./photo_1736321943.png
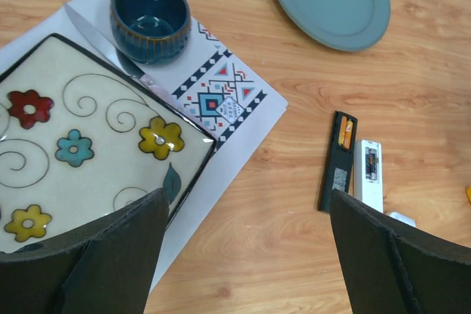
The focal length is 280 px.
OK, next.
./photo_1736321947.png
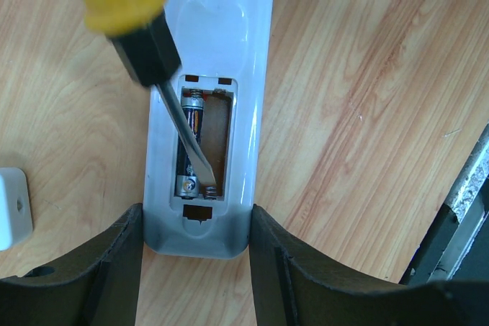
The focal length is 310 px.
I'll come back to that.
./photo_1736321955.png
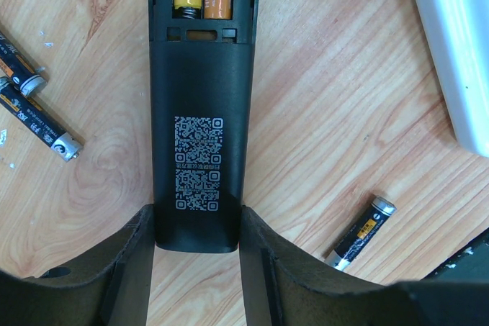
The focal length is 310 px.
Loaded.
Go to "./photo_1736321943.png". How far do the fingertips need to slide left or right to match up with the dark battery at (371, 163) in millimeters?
right 172

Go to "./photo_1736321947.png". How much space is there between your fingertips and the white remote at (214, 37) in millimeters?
78

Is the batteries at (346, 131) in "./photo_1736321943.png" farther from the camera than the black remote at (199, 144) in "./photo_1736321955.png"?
Yes.

